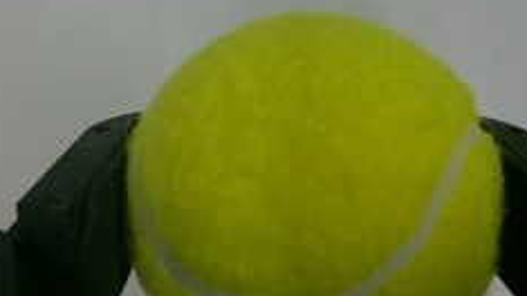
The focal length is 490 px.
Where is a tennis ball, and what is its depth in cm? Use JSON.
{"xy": [317, 182], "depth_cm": 6.7}
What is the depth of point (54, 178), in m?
0.073
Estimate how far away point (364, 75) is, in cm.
7.4
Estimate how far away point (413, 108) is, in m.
0.072
